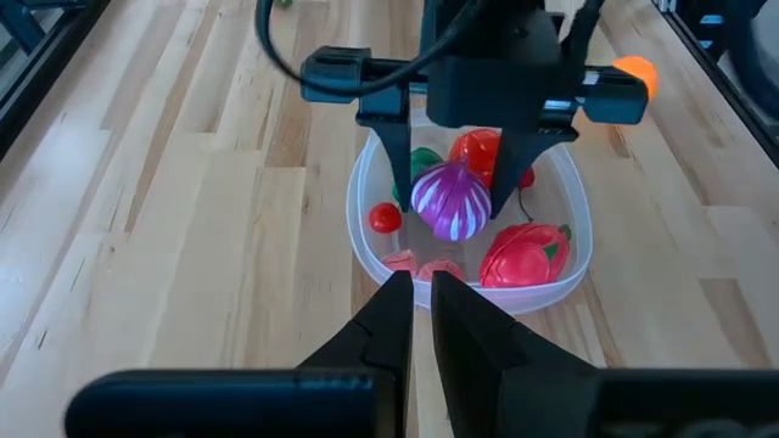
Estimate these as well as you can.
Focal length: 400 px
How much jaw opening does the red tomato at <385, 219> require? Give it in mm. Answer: 25 mm
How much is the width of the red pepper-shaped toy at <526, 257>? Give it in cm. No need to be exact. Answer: 5 cm
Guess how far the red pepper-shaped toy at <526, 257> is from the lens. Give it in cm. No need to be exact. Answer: 26 cm
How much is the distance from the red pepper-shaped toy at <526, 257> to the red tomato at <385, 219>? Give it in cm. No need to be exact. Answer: 11 cm
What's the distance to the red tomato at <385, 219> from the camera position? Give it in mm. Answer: 311 mm
